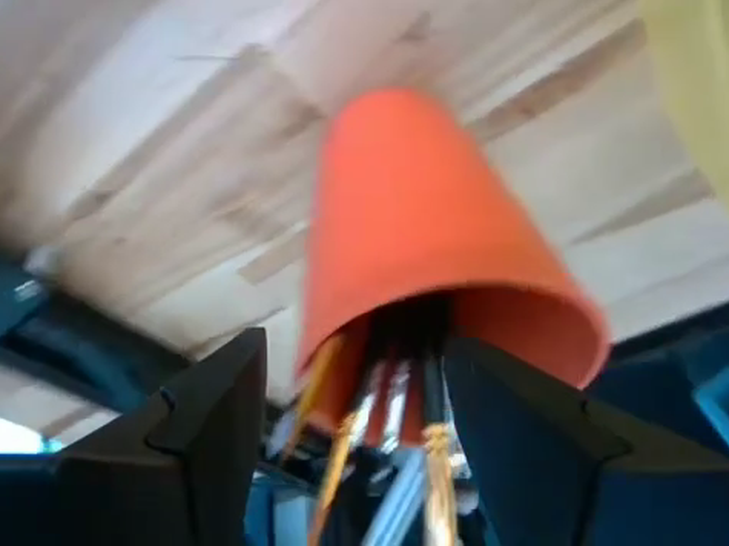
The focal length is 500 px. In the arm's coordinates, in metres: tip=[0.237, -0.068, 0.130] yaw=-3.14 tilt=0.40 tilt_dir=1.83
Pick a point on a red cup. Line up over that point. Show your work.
Red cup: pixel (430, 255)
Going straight down, the gripper lands at: (341, 291)
Gap right in the picture ≈ 0.020 m
Gap up in the picture ≈ 0.013 m
Picture right, in the arm's axes = (cos(yaw), sin(yaw)) = (cos(-3.14), sin(-3.14)) = (-1.000, -0.002)
Picture up, in the arm's axes = (-sin(yaw), cos(yaw)) = (0.002, -1.000)
Move = gap right · picture right + gap up · picture up = 0.020 · (-1.000, -0.002) + 0.013 · (0.002, -1.000) = (-0.020, -0.013) m
Goal = tip + move = (0.237, -0.068) + (-0.020, -0.013) = (0.217, -0.081) m
Distance to move = √((-0.020)² + (-0.013)²) = 0.024 m
Already lined up (within 0.02 m)? 0.024 ≥ 0.02, so no
